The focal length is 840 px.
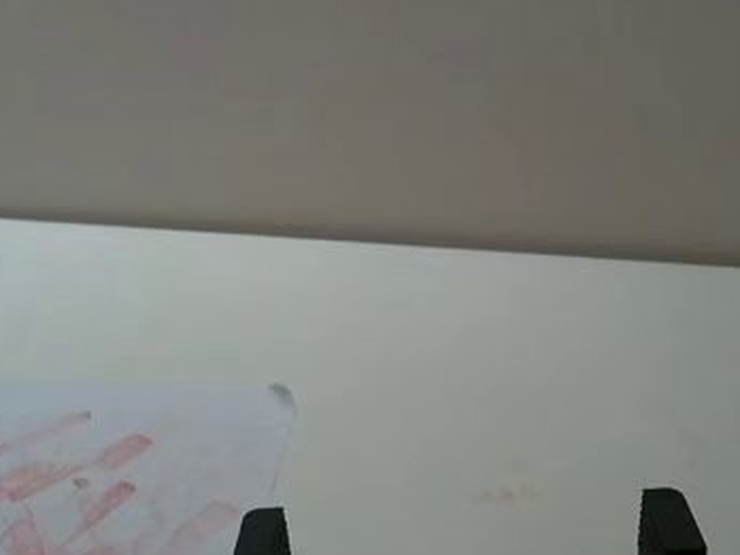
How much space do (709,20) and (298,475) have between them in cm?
29.1

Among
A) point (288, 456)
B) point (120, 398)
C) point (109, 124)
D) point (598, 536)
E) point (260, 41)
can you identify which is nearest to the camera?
point (598, 536)

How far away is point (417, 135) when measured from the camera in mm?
456

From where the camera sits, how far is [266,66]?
0.446 metres

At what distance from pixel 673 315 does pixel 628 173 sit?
0.084 metres

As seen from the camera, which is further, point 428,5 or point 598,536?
point 428,5

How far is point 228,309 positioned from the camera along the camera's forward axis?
1.422ft

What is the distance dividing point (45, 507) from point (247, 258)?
0.187 metres

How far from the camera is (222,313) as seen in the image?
0.430 metres

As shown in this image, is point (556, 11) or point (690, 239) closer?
point (556, 11)

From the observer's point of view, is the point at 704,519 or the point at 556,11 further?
the point at 556,11

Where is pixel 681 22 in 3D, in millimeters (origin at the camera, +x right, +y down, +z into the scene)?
(154, -126, 403)

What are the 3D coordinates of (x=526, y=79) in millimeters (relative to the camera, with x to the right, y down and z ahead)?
(81, -102, 431)

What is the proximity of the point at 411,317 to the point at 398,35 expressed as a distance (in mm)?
143

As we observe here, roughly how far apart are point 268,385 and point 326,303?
69 mm

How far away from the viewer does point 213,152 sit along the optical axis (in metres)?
0.478

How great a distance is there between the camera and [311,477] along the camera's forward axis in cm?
33.7

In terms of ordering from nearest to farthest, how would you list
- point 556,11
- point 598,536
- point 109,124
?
point 598,536, point 556,11, point 109,124

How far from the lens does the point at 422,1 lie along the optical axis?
0.415m

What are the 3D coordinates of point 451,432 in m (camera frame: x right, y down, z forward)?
(0.035, 0.067, 0.356)

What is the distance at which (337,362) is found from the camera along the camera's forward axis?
0.397 metres

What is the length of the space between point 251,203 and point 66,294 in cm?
11.2

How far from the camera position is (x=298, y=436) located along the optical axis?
1.172ft
